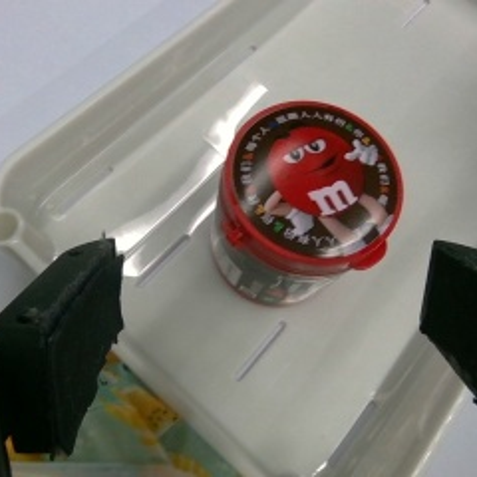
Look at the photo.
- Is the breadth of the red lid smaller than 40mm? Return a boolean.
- false
